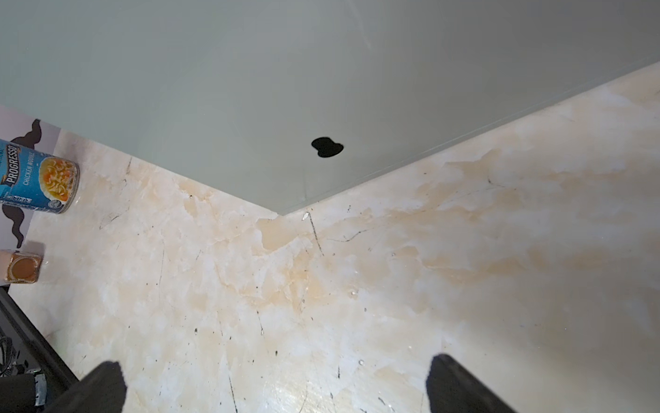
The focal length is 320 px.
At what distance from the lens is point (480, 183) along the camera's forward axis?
204 mm

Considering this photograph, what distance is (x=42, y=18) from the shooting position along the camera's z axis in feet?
0.238

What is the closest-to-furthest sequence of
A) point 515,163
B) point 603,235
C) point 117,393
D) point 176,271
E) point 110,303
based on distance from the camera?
point 117,393, point 603,235, point 515,163, point 176,271, point 110,303

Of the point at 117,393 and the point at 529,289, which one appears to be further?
the point at 529,289

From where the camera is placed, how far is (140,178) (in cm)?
36.2

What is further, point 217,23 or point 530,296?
point 530,296

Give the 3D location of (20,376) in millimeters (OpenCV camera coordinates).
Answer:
(-376, 195, 330)

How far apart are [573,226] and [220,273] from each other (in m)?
0.243

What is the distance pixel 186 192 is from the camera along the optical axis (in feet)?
1.044

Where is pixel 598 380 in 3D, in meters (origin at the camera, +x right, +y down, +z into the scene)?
(0.117, 0.073, 0.169)

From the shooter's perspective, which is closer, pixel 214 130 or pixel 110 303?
pixel 214 130

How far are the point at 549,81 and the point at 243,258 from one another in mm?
227

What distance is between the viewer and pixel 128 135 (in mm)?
123

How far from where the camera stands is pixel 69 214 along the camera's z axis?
1.411ft

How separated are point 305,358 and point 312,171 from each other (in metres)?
0.125

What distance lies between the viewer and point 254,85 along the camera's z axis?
0.118 metres

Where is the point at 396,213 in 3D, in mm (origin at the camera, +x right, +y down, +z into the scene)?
(41, 4, 221)

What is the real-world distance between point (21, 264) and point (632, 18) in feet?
2.202

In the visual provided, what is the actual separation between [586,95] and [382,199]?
0.117m

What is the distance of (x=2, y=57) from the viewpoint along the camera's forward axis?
0.078 m

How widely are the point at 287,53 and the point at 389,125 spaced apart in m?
0.077

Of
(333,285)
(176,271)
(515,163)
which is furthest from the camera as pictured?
(176,271)

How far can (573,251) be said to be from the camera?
0.595 ft
